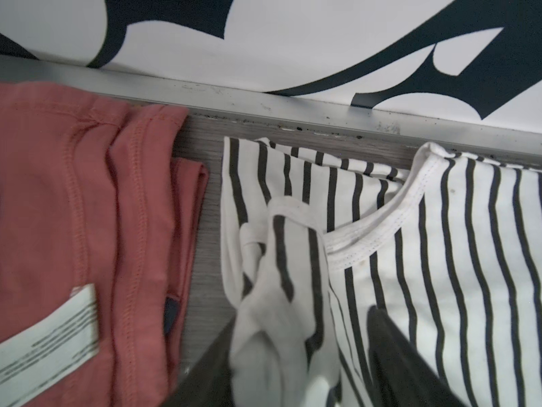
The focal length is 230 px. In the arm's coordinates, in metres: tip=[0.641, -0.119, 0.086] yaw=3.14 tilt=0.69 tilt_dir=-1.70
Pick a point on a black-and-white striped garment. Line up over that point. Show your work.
Black-and-white striped garment: at (463, 243)
Where the gripper would land: (294, 306)
Error right in the picture ≈ 0.117 m
Error up in the picture ≈ 0.034 m
Picture right, in the arm's axes = (cos(yaw), sin(yaw)) = (cos(3.14), sin(3.14)) = (-1.000, 0.002)
Picture up, in the arm's axes = (-sin(yaw), cos(yaw)) = (-0.002, -1.000)
Move = error right · picture right + error up · picture up = 0.117 · (-1.000, 0.002) + 0.034 · (-0.002, -1.000) = (-0.117, -0.034) m
Goal = tip + move = (0.641, -0.119) + (-0.117, -0.034) = (0.524, -0.153) m
Distance to move = √((-0.117)² + (-0.034)²) = 0.122 m
Lined up already (within 0.02 m)? 0.122 ≥ 0.02, so no
